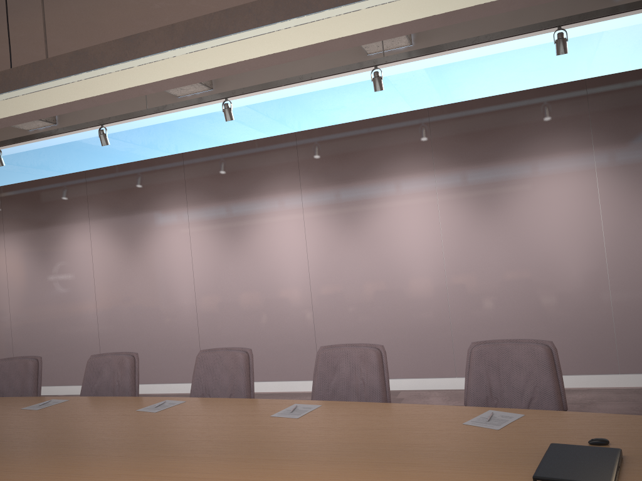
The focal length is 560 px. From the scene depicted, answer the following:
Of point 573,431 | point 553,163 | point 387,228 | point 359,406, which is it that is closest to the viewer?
point 573,431

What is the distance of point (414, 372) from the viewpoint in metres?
6.06

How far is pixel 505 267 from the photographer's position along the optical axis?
5747mm

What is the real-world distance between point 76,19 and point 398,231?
3.82 metres

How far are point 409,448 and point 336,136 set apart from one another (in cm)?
467

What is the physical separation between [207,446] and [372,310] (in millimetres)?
3962

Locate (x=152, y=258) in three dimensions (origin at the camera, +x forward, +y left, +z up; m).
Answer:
(7.21, 2.18, -0.23)

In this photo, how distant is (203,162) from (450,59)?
10.5ft

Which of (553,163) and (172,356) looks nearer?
(553,163)

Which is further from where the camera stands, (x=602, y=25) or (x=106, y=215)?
(x=106, y=215)

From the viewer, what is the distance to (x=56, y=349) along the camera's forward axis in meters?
7.74

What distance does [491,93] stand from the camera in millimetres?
6113

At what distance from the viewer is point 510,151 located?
226 inches

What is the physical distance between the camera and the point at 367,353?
134 inches

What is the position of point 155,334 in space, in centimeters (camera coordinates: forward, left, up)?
(719, 215, -122)

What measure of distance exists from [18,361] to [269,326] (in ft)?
9.19

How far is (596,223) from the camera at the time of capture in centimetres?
546

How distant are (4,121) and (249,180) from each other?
2.62 meters

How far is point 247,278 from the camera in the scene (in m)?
6.75

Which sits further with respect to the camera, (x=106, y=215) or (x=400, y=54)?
(x=106, y=215)

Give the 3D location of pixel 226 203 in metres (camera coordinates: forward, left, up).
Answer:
(6.85, 1.17, 0.46)

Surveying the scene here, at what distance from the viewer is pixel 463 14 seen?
3.83 metres

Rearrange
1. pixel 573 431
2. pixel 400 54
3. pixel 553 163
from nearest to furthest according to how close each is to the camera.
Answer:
pixel 573 431, pixel 400 54, pixel 553 163
